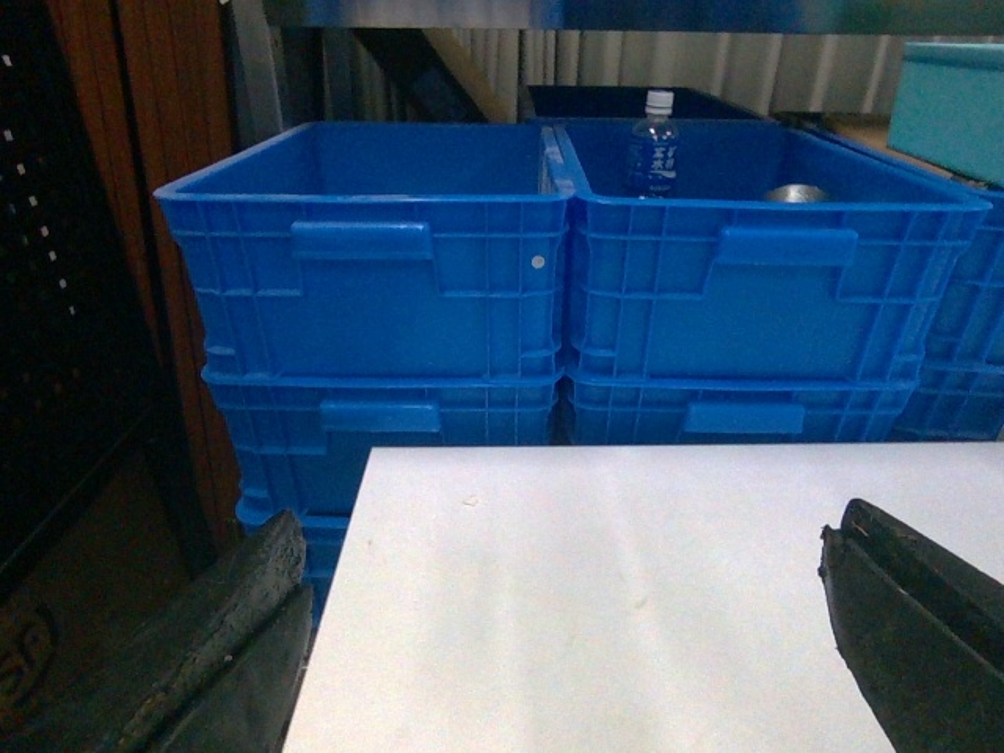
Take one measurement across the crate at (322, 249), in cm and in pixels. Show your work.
Physical size ≈ 28.8 cm
Edge pixels: (182, 248), (561, 252)
Apparent size = sqrt((561 - 182)^2 + (252 - 248)^2) = 379 px
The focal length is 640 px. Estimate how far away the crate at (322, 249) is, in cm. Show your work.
Depth = focal length * physical size / apparent size = 640 * 28.8 / 379 = 48.6 cm
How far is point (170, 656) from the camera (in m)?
0.071
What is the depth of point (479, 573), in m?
0.430
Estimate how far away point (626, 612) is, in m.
0.402
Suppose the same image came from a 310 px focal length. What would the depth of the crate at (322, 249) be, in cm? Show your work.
Depth = focal length * physical size / apparent size = 310 * 28.8 / 379 = 23.6 cm
